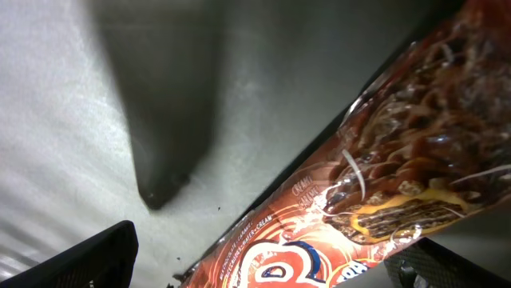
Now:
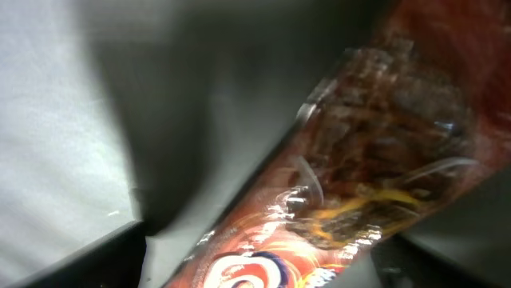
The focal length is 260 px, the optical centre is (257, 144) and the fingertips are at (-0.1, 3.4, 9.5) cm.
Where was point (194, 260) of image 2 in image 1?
[226, 243]
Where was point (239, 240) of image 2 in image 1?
[274, 228]
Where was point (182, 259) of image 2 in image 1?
[213, 241]
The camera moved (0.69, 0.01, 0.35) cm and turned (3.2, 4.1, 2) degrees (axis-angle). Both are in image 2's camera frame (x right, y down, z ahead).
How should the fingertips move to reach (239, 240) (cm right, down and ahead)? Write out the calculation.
Match in image 1: (274, 228)
Lens distortion: small
With the camera's turn undone = (274, 228) rotated by (-3.2, -4.1, -2) degrees = (259, 244)
Parallax in x = 259 - 239 = 20 px
Pixels from centre = 259 - 257 = 2 px
Depth = (focal length × move right - pixels from centre × move ahead) / parallax = (260 × 0.69 - 2 × 0.35) / 20 = (179.4 - 0.7) / 20 = 178.7 / 20 = 8.9 cm
Right of the camera = (x - centre x) × depth / focal length = (239 - 257) × 8.9 / 260 = -0.6 cm
Down from the camera = (y - centre y) × depth / focal length = (240 - 144) × 8.9 / 260 = 3.3 cm
Offset = (right, down, depth) - fingertips = (-0.6, 3.3, 8.9) - (-0.1, 3.4, 9.5) = (-0.5, -0.1, -0.6) cm
Would closing now pinch that exact spot? yes
